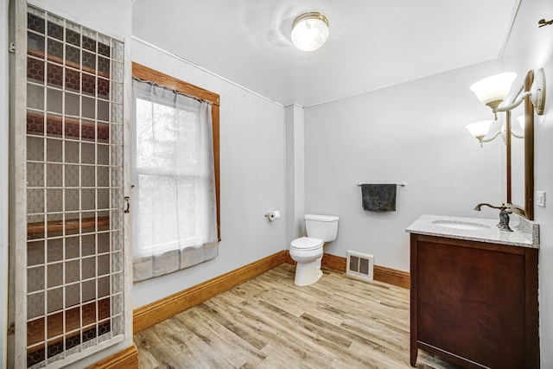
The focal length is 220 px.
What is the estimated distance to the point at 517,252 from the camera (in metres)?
1.12

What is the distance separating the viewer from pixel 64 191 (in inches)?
44.6

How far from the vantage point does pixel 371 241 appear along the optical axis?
2.63 metres

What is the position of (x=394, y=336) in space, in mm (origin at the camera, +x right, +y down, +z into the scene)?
(859, 1107, 1615)

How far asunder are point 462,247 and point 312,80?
2.00m

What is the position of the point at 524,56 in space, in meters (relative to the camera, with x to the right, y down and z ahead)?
(1.53, -0.79, 1.37)

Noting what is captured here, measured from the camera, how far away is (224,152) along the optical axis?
7.72 ft

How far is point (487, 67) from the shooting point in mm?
2012

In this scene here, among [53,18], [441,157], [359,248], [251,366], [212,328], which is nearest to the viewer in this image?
[53,18]

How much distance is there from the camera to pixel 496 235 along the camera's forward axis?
1234 mm

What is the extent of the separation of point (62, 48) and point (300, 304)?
2459 millimetres

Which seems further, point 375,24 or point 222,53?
point 222,53

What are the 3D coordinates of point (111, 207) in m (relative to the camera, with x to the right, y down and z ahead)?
(-0.94, 0.13, 1.27)

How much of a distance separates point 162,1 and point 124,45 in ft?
1.22

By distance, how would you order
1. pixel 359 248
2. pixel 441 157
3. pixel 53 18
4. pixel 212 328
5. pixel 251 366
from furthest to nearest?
pixel 359 248 → pixel 441 157 → pixel 212 328 → pixel 251 366 → pixel 53 18

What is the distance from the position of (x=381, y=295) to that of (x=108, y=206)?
2.45 meters

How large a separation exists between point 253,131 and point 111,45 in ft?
5.21

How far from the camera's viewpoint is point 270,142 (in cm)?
291

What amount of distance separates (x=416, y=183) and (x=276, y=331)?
6.50 ft

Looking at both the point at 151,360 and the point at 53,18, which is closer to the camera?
the point at 53,18

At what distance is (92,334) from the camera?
121 centimetres

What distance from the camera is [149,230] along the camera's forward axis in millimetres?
1757

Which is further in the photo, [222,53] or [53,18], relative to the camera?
[222,53]
